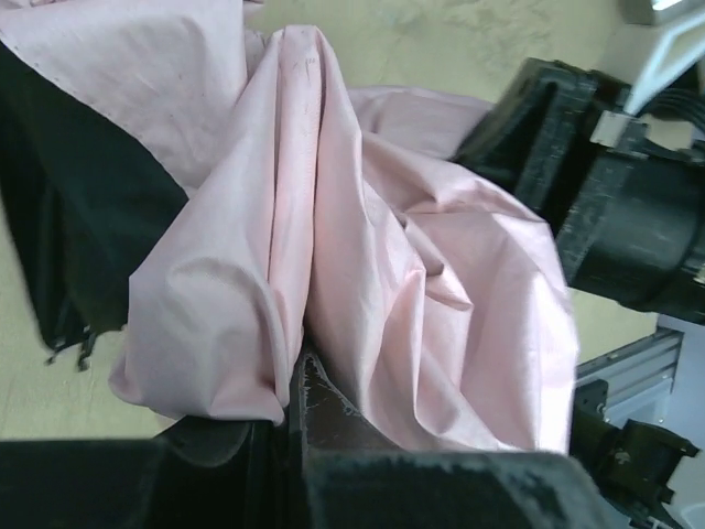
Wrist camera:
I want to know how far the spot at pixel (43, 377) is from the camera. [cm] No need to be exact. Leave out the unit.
26
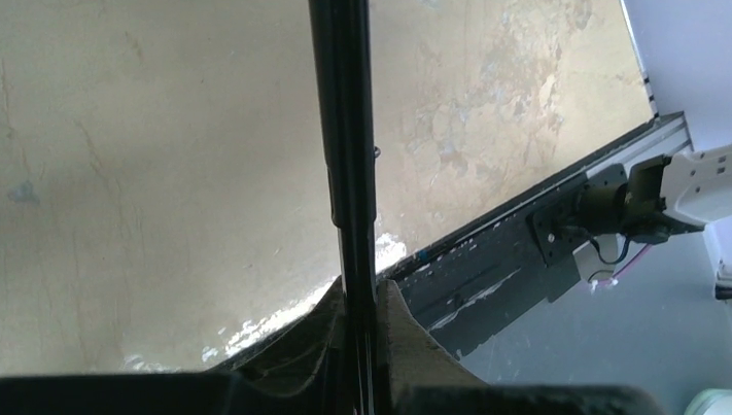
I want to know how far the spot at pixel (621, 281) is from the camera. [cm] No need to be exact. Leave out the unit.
60
